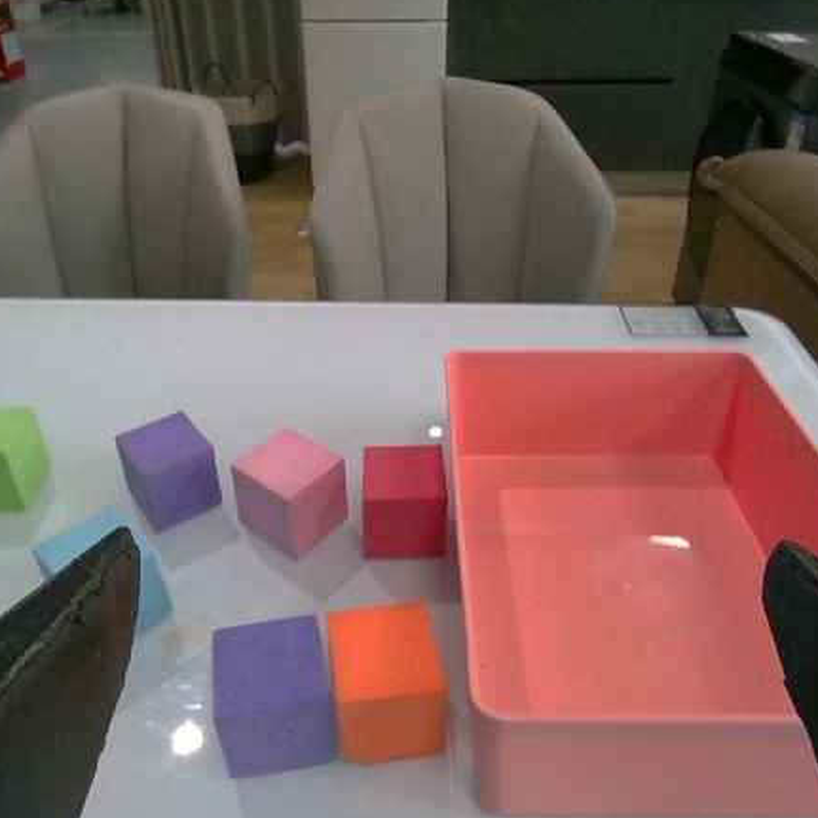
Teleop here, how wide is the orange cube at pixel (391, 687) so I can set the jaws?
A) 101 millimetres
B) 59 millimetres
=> B
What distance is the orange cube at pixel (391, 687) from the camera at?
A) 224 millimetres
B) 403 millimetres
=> B
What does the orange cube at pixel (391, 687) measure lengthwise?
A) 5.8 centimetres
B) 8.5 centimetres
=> B
